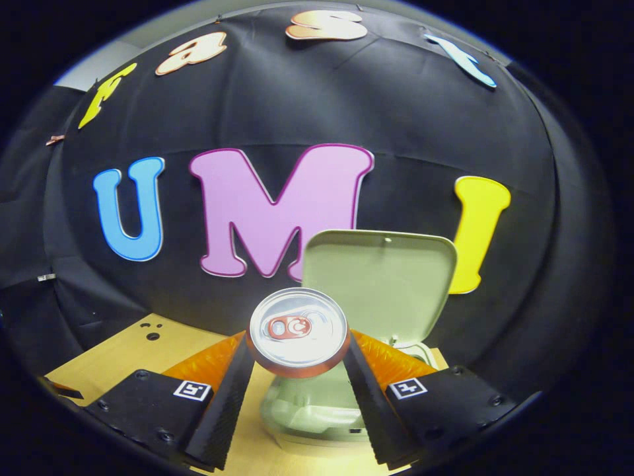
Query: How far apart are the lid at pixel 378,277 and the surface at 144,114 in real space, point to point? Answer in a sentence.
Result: I'd say 656 millimetres.
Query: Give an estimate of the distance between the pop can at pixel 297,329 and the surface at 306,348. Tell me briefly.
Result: Best guess: 12 millimetres.
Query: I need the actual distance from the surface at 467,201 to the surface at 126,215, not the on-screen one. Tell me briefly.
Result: approx 805 millimetres
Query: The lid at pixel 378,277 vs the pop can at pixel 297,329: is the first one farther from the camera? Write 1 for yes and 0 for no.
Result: 1
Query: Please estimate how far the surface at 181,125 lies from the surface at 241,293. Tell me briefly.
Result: roughly 469 millimetres
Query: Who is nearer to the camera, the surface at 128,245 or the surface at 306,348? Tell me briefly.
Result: The surface at 306,348.
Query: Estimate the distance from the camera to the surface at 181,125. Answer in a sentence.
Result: I'd say 332 millimetres.
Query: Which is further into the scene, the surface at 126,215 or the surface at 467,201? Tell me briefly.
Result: the surface at 126,215
